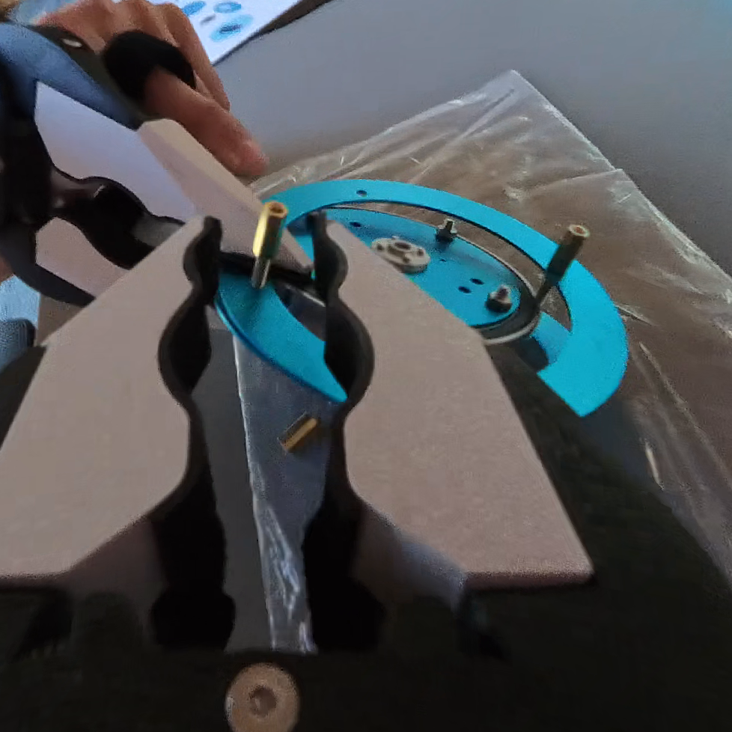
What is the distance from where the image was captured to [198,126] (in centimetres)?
18.4

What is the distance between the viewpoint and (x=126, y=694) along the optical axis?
5.2cm

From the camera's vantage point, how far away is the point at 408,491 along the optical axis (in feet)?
0.249

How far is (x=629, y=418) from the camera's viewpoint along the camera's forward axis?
0.662 feet

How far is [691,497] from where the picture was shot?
18.6 cm

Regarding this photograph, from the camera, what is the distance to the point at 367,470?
7.7 centimetres

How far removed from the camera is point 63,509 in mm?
67
